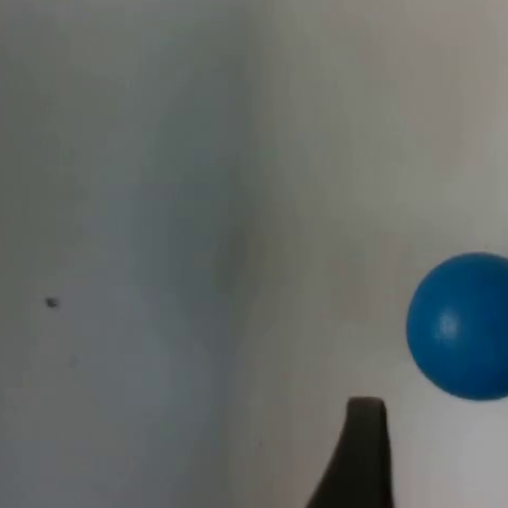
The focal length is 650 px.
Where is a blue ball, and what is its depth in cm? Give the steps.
Location: (481, 320)
Edge pixels: (481, 254), (481, 399)
Apparent size = 399 - 254 = 145 px
True size ~ 4.3 cm
Depth = focal length * true size / apparent size = 650 * 4.3 / 145 = 19.3 cm
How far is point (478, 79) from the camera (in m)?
0.22
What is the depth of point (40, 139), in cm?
22.9
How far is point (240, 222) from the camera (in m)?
0.23
